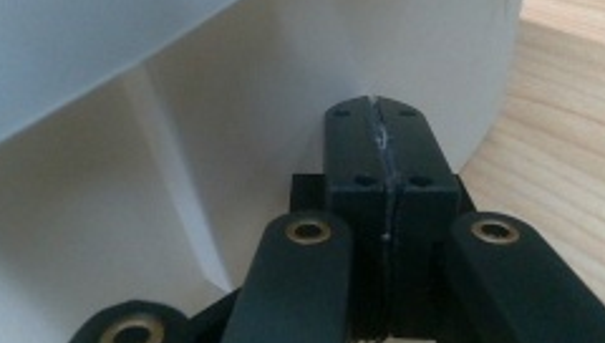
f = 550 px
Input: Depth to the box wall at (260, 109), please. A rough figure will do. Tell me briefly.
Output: The box wall at (260, 109) sits about 8cm away.
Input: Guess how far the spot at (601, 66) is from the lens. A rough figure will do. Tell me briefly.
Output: Somewhere near 21cm.
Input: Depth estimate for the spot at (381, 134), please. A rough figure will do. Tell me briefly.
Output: Maybe 9cm.
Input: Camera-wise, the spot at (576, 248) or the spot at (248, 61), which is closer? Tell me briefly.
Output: The spot at (248, 61) sits closer.
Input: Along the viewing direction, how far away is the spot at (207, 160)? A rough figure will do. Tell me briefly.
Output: Roughly 8cm from the viewpoint.
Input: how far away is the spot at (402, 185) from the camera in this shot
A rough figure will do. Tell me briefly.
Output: 8cm or so.
